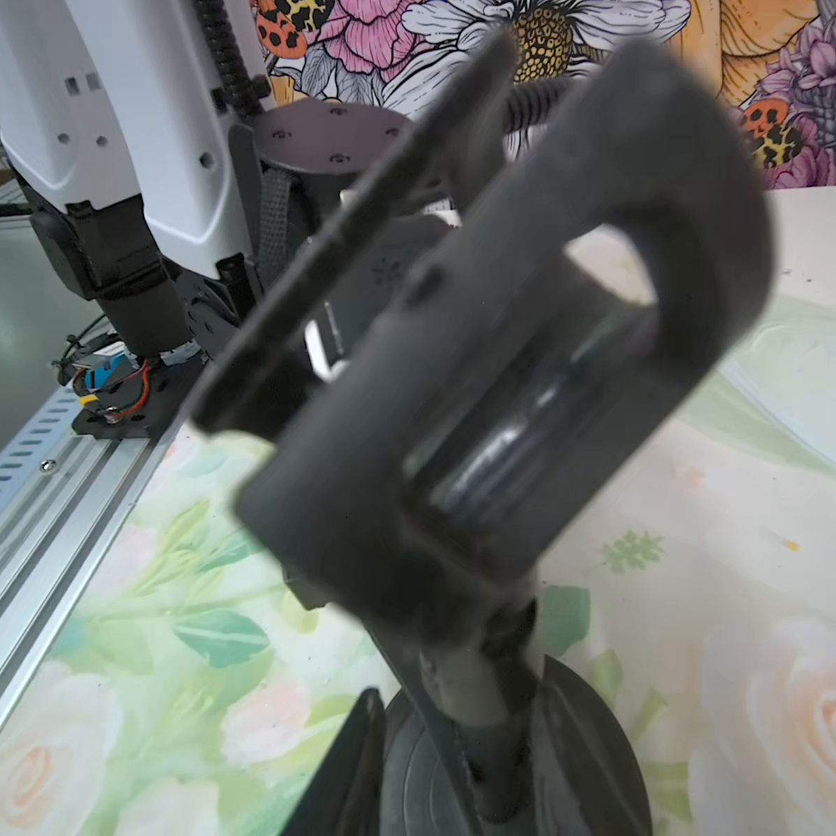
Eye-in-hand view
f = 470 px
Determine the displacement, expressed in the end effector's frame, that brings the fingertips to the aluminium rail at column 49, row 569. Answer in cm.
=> left 24.5 centimeters, down 10.2 centimeters, forward 15.2 centimeters
